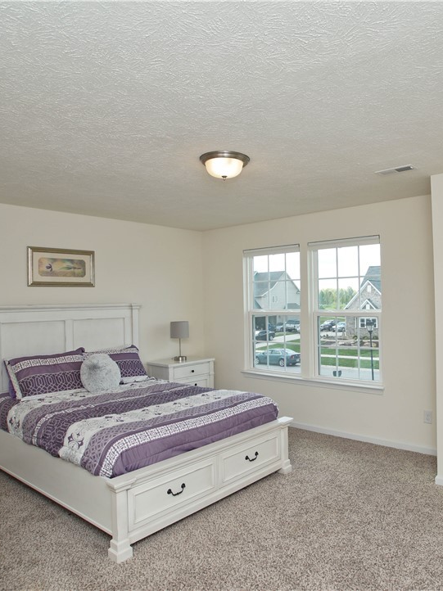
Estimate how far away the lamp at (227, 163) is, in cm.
268.3
